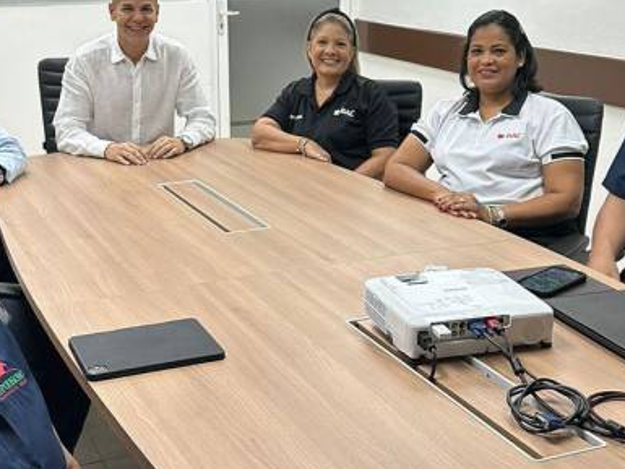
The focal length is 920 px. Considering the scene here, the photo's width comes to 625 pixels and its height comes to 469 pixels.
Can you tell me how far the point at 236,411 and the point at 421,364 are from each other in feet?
1.17

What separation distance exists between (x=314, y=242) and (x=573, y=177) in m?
0.89

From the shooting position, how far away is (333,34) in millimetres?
3410

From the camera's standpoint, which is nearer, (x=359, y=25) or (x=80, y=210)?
(x=80, y=210)

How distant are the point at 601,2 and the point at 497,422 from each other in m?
2.90

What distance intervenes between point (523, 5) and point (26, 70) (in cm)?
260

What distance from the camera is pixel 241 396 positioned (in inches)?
59.7

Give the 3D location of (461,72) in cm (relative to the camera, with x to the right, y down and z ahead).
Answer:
(49, -54, 307)

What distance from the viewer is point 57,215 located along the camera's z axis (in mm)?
2627

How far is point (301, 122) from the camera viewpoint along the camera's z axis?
3.58 meters

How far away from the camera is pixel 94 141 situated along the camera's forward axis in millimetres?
3374

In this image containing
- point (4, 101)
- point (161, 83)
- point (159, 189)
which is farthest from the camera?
point (4, 101)

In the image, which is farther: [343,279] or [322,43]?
[322,43]

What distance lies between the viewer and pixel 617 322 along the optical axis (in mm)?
1779

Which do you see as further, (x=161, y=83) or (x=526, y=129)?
(x=161, y=83)

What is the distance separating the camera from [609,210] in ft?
8.84

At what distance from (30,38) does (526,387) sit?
4051 mm

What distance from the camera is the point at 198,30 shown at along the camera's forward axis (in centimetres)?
525

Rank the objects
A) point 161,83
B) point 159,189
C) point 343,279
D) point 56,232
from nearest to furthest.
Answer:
point 343,279, point 56,232, point 159,189, point 161,83

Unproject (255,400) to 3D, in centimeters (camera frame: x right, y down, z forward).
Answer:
(-9, 27, 151)

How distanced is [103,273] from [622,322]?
44.3 inches

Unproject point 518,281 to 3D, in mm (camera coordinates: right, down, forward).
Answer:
(437, 100, 1990)

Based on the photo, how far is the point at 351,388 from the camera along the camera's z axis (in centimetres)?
155
